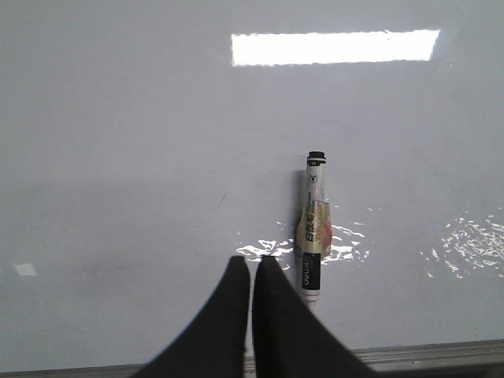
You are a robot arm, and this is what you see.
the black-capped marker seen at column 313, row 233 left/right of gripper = right
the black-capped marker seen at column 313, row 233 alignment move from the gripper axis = right 5.1 centimetres; down 8.0 centimetres
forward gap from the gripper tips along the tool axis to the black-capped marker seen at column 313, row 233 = 17.3 centimetres
